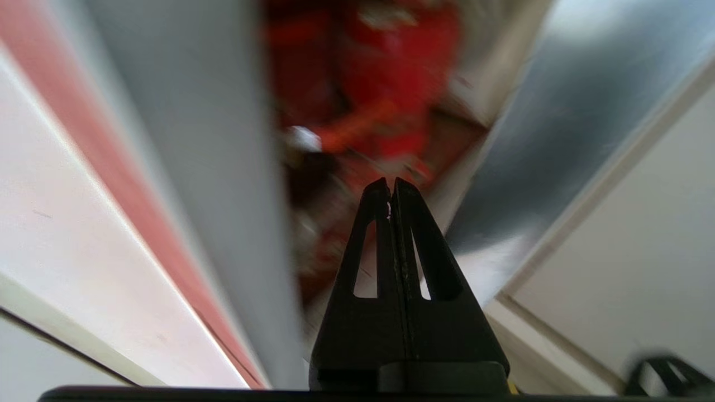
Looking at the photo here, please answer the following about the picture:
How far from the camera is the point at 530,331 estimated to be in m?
1.25

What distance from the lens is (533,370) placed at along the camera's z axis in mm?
1282

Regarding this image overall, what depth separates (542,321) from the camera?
1193mm

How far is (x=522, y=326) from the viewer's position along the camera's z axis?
1.26 metres

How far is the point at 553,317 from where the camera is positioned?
1129 millimetres

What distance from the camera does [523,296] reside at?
115.6 centimetres

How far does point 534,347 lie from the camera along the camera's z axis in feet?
4.16

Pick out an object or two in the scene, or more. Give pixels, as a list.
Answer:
- frame post (212,168)
